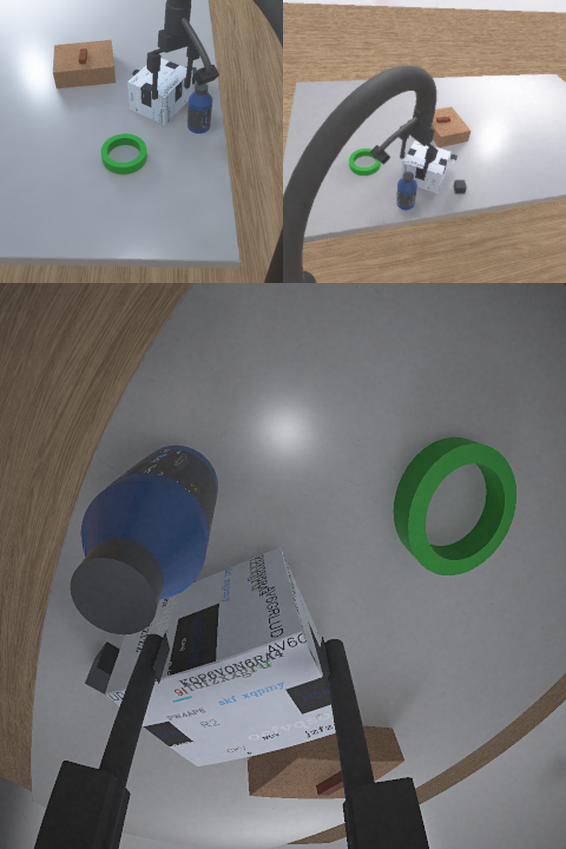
<question>Is it the case that the cube @ <103, 668> is closer to the camera than the box @ <233, 666>?
A: Yes
B: No</question>
<answer>B</answer>
<question>Give the depth of the point at <474, 481> relative to the camera.
A: 3.4 inches
B: 8.6 inches
C: 13.7 inches
D: 5.4 inches</question>
<answer>B</answer>
<question>Work out whether the block @ <330, 784> or the bottle @ <145, 539> is the more distant one.
A: the block
B: the bottle</question>
<answer>A</answer>
<question>Less than 28 inches from the camera: is that where the point at <156, 770> is?
A: No
B: Yes</question>
<answer>B</answer>
<question>How far away from the viewer does the point at <548, 420> sit?
A: 25.4 inches
B: 7.6 inches
C: 46.4 inches
D: 13.9 inches</question>
<answer>B</answer>
